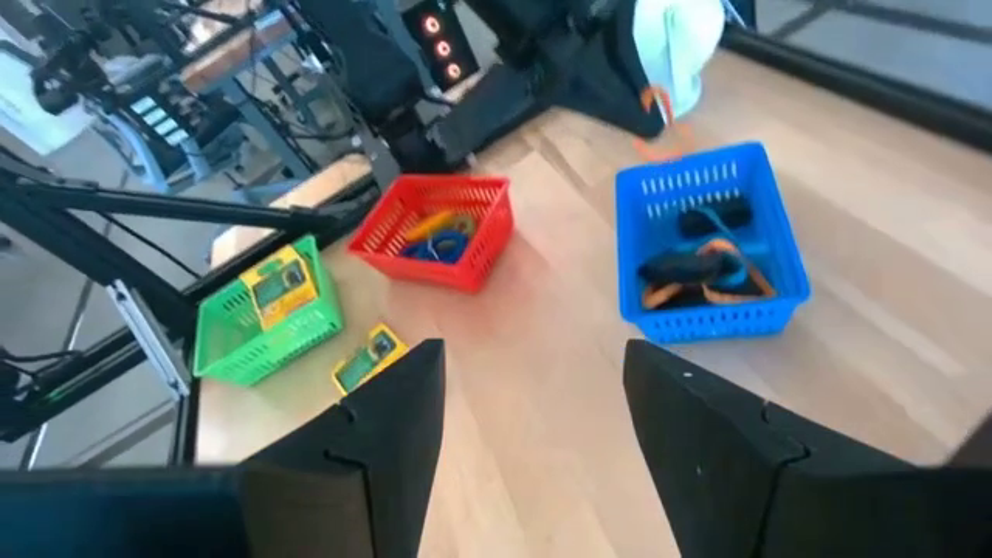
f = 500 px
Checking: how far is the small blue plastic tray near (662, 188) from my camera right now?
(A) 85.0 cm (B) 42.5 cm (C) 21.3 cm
B
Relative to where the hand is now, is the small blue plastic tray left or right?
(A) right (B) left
A
